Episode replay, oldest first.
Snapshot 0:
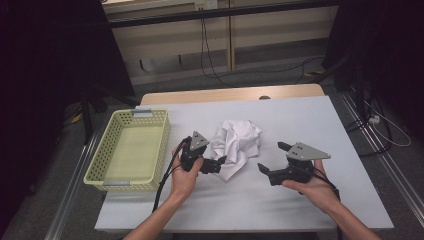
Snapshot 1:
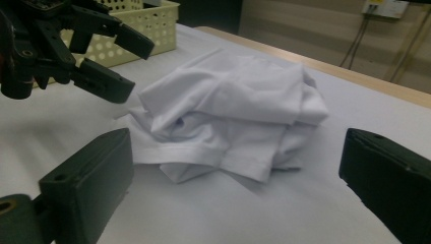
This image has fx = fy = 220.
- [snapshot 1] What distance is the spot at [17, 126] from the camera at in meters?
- 0.246 meters
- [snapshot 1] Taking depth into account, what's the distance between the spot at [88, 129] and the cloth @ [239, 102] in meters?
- 0.173 meters
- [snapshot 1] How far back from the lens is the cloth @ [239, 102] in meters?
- 0.183 meters
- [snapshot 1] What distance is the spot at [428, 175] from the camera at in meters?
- 0.061 meters
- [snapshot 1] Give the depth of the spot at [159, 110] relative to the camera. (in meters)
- 0.195 meters
